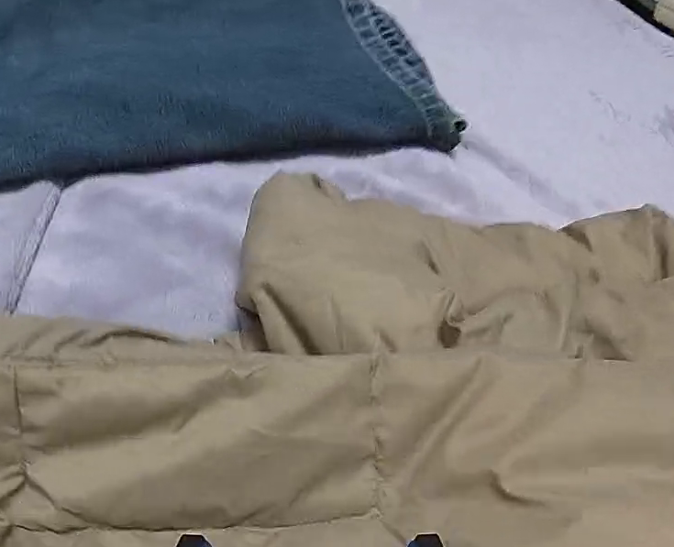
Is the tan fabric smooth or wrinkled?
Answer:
It is wrinkled and bunched up in places.
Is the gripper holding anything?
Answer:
No, it doesn't appear to be holding anything; its two dark tips are just visible over the tan fabric.
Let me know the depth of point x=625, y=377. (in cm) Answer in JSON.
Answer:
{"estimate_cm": 16.1}
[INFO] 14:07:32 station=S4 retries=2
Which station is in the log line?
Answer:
S4
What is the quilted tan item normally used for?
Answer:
It is normally used to keep someone warm.
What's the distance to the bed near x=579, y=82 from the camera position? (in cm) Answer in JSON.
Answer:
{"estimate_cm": 56.8}
